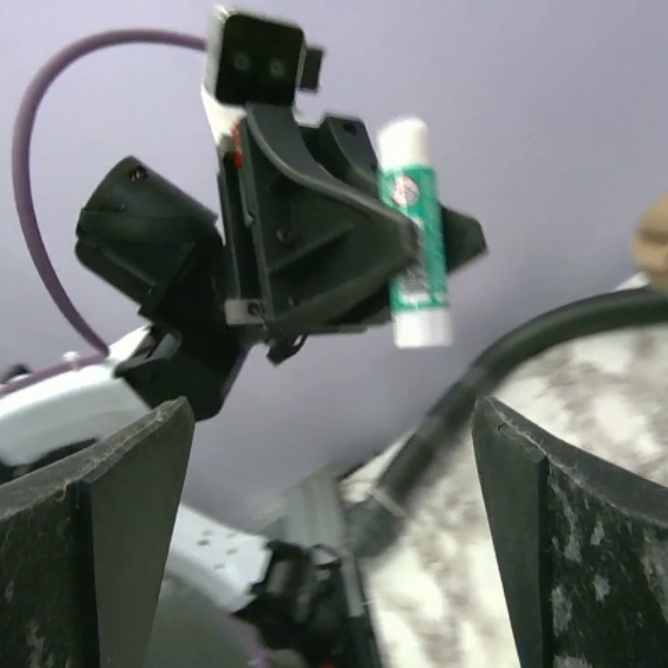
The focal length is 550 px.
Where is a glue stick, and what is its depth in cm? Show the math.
Pixel: (408, 184)
Edge pixels: (402, 120), (424, 347)
Size in pixels = √((424 − 402)² + (347 − 120)²) = 228 px
Physical size ≈ 7.6 cm
Distance = focal length × physical size / size in pixels = 550 × 7.6 / 228 = 18.3 cm
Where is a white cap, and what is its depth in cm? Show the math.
Pixel: (426, 327)
Edge pixels: (394, 328), (451, 328)
Size in pixels = 451 − 394 = 57 px
Physical size ≈ 1.9 cm
Distance = focal length × physical size / size in pixels = 550 × 1.9 / 57 = 18.3 cm
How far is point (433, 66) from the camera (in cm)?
66.9
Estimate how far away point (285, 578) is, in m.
0.550
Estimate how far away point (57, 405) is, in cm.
39.9
